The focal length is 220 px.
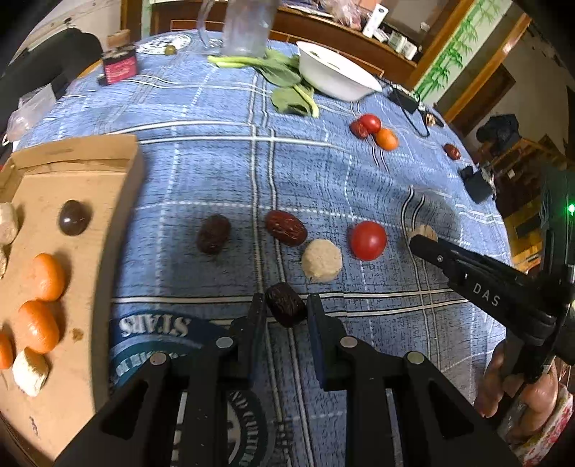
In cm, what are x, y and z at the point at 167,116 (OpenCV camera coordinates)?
(-10.7, -11.3, 15.4)

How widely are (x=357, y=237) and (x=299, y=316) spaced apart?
8.0 centimetres

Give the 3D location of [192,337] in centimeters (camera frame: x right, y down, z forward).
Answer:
(-5.7, 5.8, 11.7)

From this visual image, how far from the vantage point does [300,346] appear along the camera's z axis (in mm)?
133

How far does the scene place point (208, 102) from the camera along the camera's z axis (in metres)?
0.206

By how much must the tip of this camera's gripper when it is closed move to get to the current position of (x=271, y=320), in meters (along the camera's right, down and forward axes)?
(-0.010, 0.016, 0.006)

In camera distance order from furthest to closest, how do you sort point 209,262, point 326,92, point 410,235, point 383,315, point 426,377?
point 326,92 > point 410,235 > point 383,315 > point 209,262 > point 426,377

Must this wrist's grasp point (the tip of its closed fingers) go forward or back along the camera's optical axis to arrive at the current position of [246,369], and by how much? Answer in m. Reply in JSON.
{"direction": "back", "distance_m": 0.061}

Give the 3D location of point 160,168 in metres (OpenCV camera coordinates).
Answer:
(-0.107, -0.062, 0.158)

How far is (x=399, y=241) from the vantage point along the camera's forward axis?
19.9 centimetres

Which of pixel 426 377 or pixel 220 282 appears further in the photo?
pixel 220 282

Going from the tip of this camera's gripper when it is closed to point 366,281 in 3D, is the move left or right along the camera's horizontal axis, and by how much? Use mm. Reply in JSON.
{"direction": "right", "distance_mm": 65}

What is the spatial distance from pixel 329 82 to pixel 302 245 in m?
0.244

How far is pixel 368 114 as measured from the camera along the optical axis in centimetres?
25.4

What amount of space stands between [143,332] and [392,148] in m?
0.332

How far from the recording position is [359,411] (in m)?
0.045

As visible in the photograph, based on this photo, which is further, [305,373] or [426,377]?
[305,373]

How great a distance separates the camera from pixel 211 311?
5.03 inches

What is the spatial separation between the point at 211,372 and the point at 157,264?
0.093 m

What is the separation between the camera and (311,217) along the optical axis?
0.178 m

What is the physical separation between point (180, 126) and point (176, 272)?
0.118m

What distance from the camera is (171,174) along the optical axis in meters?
0.159

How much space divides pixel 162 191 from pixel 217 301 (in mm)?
95

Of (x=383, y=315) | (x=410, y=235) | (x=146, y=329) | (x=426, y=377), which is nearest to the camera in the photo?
(x=426, y=377)

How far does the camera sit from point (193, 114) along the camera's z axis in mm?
168

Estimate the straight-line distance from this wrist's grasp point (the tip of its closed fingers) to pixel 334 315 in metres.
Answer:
0.042

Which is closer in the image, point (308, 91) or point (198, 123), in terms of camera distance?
point (198, 123)
